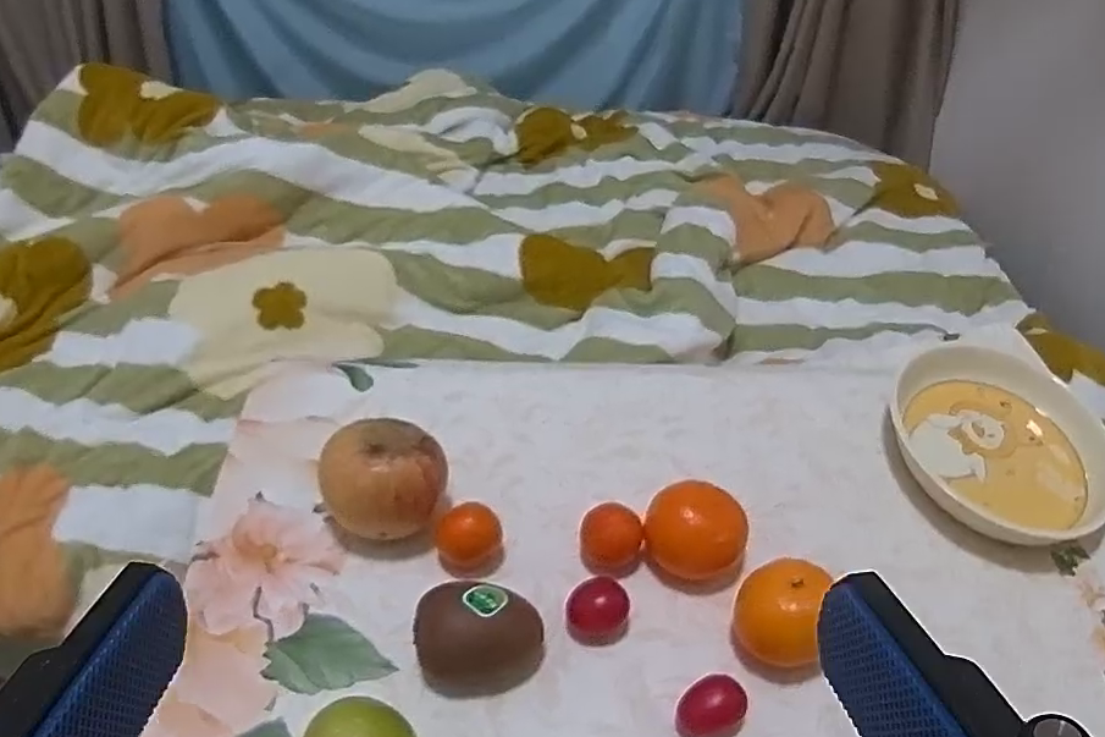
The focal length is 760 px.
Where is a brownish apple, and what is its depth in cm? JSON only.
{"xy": [385, 472], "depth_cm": 38.8}
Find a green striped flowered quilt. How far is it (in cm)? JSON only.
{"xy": [5, 411], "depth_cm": 75.0}
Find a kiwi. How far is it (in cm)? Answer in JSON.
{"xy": [480, 637], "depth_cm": 33.6}
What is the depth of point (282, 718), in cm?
33.2
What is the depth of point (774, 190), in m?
1.149
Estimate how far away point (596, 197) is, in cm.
113.6
